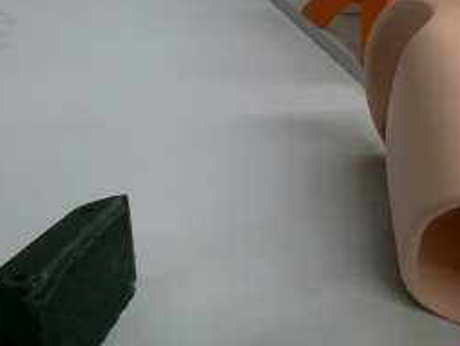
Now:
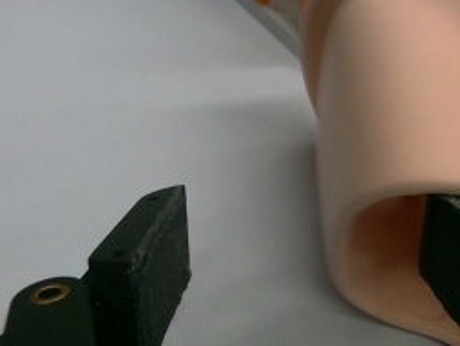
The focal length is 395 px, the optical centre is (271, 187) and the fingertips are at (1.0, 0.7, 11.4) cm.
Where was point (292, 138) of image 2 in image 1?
[349, 150]
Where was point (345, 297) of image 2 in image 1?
[414, 298]
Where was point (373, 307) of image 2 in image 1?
[438, 307]
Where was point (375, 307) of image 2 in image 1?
[440, 307]
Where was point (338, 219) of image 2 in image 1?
[411, 225]
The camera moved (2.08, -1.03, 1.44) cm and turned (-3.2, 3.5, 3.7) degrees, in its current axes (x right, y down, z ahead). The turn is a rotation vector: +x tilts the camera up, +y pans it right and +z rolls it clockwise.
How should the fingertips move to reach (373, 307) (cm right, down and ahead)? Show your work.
Match in image 1: (438, 307)
Lens distortion: small
Without the rotation = (438, 307) rotated by (3.2, -3.5, -3.7) degrees = (414, 271)
Parallax in x = 414 - 373 = 41 px
Pixels from centre = 414 - 271 = 143 px
Depth = (focal length * move right - pixels from centre * move ahead) / parallax = (395 * 2.08 - 143 * 1.44) / 41 = (821.6 - 205.92) / 41 = 615.68 / 41 = 15.0 cm
Right of the camera = (x - centre x) * depth / focal length = (373 - 271) * 15.0 / 395 = 3.9 cm
Down from the camera = (y - centre y) * depth / focal length = (307 - 187) * 15.0 / 395 = 4.6 cm
Offset = (right, down, depth) - fingertips = (3.9, 4.6, 15.0) - (1.0, 0.7, 11.4) = (2.9, 3.9, 3.6) cm
Between the fingers? no
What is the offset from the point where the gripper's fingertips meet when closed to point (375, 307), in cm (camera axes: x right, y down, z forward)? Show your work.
Match in image 1: (440, 307)
Lens distortion: small
Without the rotation = (440, 307) rotated by (3.2, -3.5, -3.7) degrees = (416, 271)
Parallax in x = 416 - 375 = 41 px
Pixels from centre = 416 - 271 = 145 px
Depth = (focal length * move right - pixels from centre * move ahead) / parallax = (395 * 2.08 - 145 * 1.44) / 41 = (821.6 - 208.8) / 41 = 612.8 / 41 = 14.9 cm
Right of the camera = (x - centre x) * depth / focal length = (375 - 271) * 14.9 / 395 = 3.9 cm
Down from the camera = (y - centre y) * depth / focal length = (307 - 187) * 14.9 / 395 = 4.5 cm
Offset = (right, down, depth) - fingertips = (3.9, 4.5, 14.9) - (1.0, 0.7, 11.4) = (2.9, 3.8, 3.5) cm
Between the fingers? no
